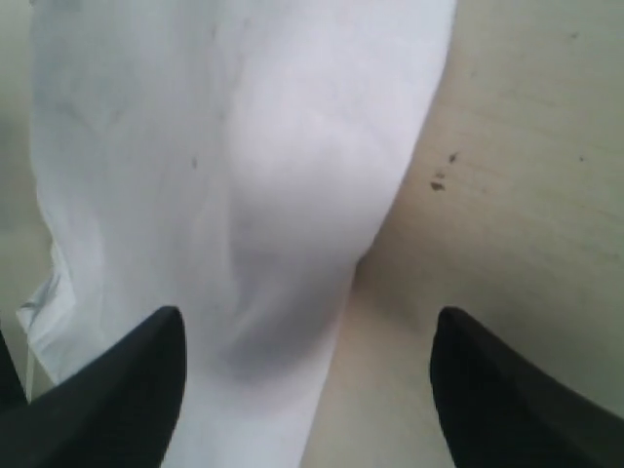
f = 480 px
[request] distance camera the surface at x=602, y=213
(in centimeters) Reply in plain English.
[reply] It's roughly 10.6 centimetres from the lens.
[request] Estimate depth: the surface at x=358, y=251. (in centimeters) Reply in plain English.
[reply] Its depth is about 15.3 centimetres.
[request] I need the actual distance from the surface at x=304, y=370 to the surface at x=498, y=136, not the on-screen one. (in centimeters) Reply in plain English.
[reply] The distance is about 10.2 centimetres.
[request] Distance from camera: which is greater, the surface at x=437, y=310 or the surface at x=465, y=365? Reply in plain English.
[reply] Looks like the surface at x=437, y=310.
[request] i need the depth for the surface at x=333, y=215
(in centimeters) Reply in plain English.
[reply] 14.5 centimetres or so.
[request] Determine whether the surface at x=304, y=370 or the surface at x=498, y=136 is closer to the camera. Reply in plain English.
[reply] The surface at x=498, y=136 is the nearer one.
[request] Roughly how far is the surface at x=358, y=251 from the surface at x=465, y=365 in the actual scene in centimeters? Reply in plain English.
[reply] Approximately 5.9 centimetres.
